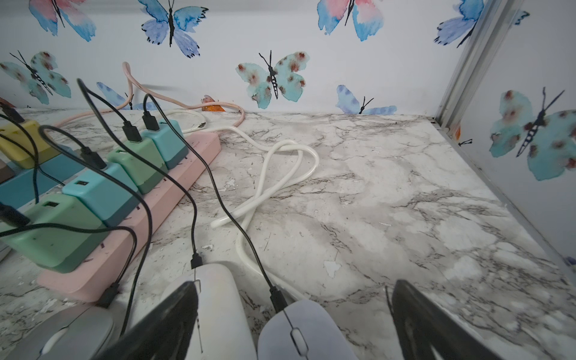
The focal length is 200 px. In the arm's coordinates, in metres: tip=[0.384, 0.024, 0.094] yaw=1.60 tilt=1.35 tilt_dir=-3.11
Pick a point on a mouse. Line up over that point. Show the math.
Mouse: pixel (307, 334)
Spot straight below the gripper: (290, 333)
Error right in the picture: about 0.011 m
Error up in the picture: about 0.000 m
Picture right, in the arm's axes = (cos(yaw), sin(yaw)) = (cos(1.60), sin(1.60)) = (-0.029, 1.000)
Picture up, in the arm's axes = (-sin(yaw), cos(yaw)) = (-1.000, -0.029)
Move = error right * picture right + error up * picture up = 0.011 * (-0.029, 1.000) + 0.000 * (-1.000, -0.029) = (0.000, 0.011) m
Goal = tip + move = (0.384, 0.024) + (0.000, 0.011) = (0.384, 0.035) m
Distance to move = sqrt(0.000^2 + 0.011^2) = 0.011 m
Already lined up (within 0.02 m)? 0.011 < 0.02, so yes
